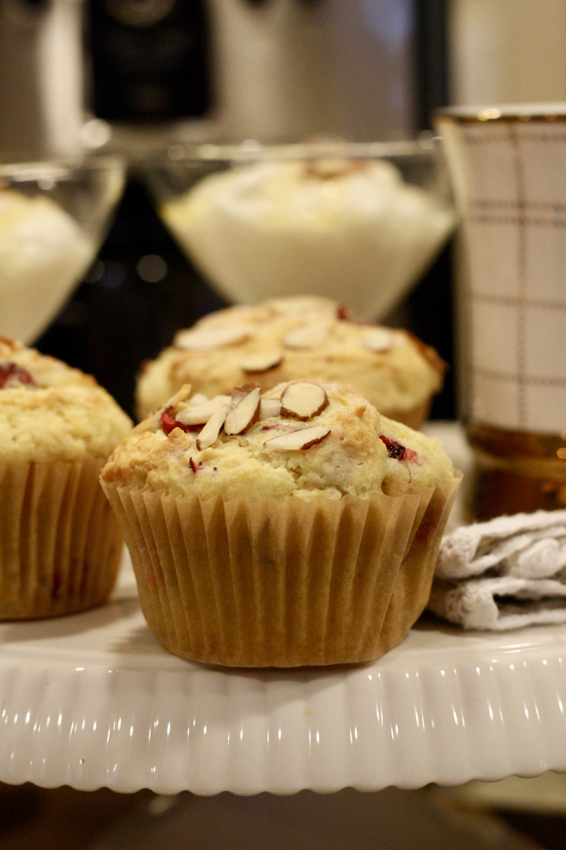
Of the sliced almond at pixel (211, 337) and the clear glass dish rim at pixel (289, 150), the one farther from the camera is the clear glass dish rim.
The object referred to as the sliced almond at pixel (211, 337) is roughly 2.1 cm long.
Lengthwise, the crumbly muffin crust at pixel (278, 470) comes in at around 6.5 cm.
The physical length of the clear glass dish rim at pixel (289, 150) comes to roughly 9.1 cm.
